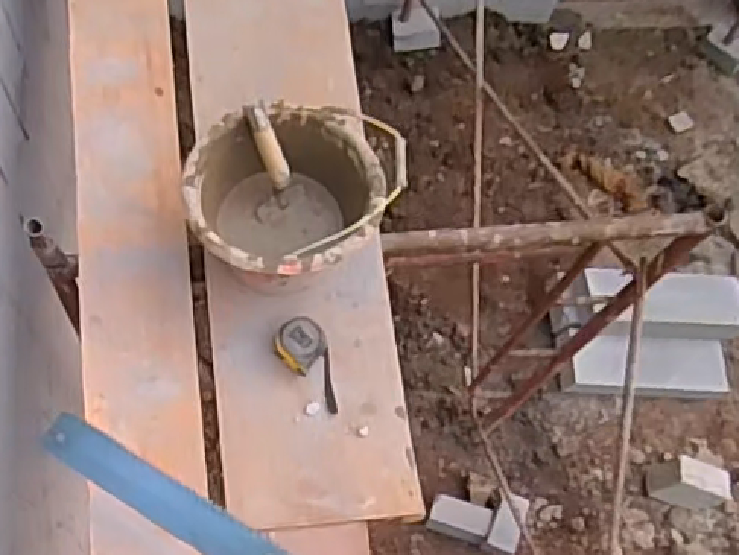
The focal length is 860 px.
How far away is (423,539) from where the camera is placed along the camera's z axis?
2592mm

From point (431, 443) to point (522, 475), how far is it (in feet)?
0.978

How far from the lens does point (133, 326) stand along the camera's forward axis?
126.5 centimetres

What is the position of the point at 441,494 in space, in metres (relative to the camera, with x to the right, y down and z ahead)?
(0.215, 0.662, 2.574)

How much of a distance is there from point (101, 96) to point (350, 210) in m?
0.467

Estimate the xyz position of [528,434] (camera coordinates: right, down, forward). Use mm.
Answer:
(491, 499, 2719)

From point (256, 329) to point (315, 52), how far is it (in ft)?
1.687

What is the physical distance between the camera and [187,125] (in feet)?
4.724

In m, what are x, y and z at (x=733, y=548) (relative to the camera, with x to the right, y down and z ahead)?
(1.051, 0.796, 2.550)

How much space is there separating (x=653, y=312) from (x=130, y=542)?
2.108 meters

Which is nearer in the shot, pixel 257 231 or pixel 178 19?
pixel 257 231

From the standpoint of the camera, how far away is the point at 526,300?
2.934m

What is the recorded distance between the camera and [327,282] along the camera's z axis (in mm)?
1356

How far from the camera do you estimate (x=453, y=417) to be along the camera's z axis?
2.747m

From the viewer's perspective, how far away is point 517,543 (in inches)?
99.38

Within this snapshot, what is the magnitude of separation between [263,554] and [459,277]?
1.879 meters

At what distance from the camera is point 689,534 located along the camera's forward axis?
100.26 inches

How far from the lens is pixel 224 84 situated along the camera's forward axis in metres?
1.475

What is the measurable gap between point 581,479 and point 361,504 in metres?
1.567
